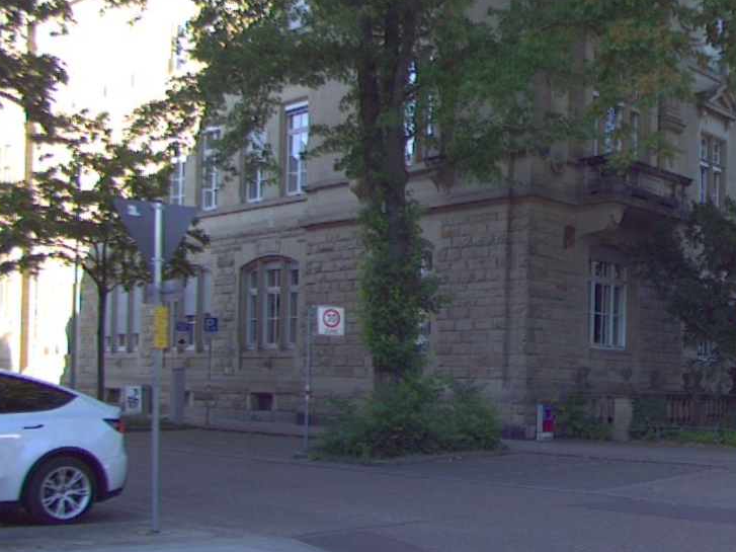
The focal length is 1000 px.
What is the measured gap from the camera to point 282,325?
33.3m

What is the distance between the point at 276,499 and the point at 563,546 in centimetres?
494

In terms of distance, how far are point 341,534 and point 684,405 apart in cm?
1839

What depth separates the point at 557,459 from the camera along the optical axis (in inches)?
748

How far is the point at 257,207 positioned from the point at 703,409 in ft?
53.0

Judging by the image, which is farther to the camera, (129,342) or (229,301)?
(129,342)

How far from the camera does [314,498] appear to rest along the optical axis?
42.8 feet

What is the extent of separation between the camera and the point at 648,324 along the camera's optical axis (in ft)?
91.9

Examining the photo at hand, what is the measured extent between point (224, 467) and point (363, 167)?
7254mm

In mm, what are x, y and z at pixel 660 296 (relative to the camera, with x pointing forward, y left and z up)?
(28380, -8471, -508)

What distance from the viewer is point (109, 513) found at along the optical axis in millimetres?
11723

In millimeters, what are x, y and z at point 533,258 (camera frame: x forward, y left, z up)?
(24724, -4098, 420)

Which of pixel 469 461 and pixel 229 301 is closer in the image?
pixel 469 461

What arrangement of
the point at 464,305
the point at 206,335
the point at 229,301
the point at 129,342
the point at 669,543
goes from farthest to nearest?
the point at 129,342 → the point at 229,301 → the point at 206,335 → the point at 464,305 → the point at 669,543

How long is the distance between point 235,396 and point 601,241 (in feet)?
45.6

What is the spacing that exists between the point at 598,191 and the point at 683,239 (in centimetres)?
560

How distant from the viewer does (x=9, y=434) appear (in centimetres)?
1062

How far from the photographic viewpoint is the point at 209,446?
925 inches

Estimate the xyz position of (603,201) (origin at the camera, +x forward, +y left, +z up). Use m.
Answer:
(25.32, -6.02, 1.88)

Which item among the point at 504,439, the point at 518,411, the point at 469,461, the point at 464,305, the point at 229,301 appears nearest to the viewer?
the point at 469,461

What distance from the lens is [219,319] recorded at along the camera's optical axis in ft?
103

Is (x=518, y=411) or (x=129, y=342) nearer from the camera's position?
(x=518, y=411)

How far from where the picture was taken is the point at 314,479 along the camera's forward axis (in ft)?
50.7
